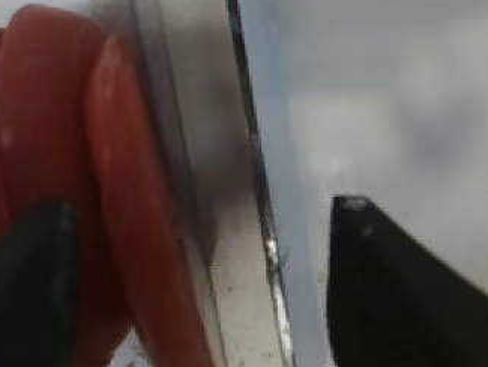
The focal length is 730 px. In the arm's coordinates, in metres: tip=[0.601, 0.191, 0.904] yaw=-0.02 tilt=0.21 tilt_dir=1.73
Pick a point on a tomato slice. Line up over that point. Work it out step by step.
Tomato slice: pixel (138, 205)
Spot straight below the gripper: (210, 141)
Offset right in the image ≈ -0.012 m
Offset up in the image ≈ 0.003 m
Image right, in the arm's axes = (cos(yaw), sin(yaw)) = (cos(-0.02), sin(-0.02)) = (1.000, -0.020)
Image up, in the arm's axes = (-sin(yaw), cos(yaw)) = (0.020, 1.000)
Move = offset right × image right + offset up × image up = -0.012 × (1.000, -0.020) + 0.003 × (0.020, 1.000) = (-0.012, 0.003) m
Goal = tip + move = (0.601, 0.191) + (-0.012, 0.003) = (0.589, 0.194) m
Distance to move = √((-0.012)² + 0.003²) = 0.012 m
Lined up before moving (within 0.02 m)? 0.012 < 0.02, so yes
